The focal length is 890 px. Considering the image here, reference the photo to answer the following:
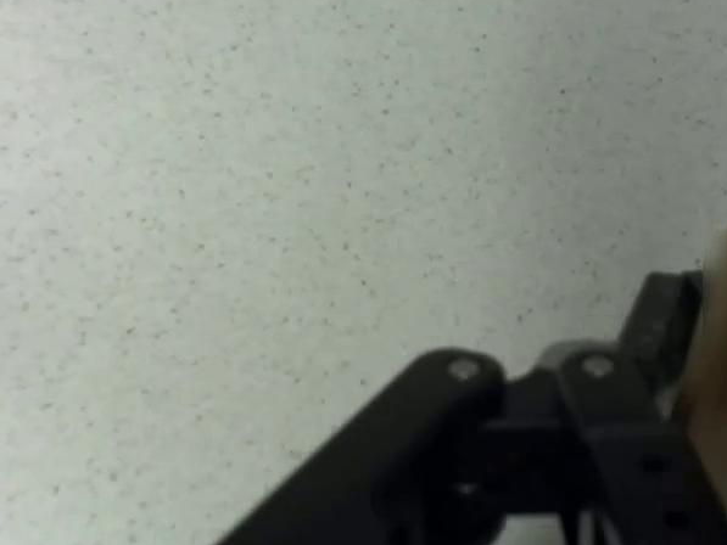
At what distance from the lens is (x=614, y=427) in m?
0.10

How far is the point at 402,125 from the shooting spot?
0.33 metres

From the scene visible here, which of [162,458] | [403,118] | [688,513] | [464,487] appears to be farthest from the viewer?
[403,118]

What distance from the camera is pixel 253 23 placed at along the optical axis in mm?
330

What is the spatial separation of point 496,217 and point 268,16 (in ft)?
0.36

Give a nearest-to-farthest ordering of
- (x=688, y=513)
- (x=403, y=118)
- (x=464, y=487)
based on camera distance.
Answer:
1. (x=688, y=513)
2. (x=464, y=487)
3. (x=403, y=118)

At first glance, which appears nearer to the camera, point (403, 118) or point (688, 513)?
point (688, 513)

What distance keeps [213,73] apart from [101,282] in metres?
0.08

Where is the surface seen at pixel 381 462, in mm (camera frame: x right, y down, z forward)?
(2, 22, 107)

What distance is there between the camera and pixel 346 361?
32.2 centimetres

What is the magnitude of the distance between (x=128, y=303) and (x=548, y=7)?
0.19 meters

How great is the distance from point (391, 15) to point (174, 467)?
0.18m

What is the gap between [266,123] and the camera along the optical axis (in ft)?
1.07

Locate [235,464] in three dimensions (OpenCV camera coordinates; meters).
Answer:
(-0.041, 0.064, 0.315)

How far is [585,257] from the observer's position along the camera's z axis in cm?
33.7

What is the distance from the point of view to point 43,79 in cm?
31.8

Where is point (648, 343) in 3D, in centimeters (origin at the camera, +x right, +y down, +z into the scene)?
(4.3, 1.1, 13.2)

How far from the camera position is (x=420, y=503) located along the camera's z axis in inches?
4.07

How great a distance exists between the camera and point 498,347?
0.33 meters

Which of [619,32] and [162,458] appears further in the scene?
[619,32]

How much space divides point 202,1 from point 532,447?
254 millimetres

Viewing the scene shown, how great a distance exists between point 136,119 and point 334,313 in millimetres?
95
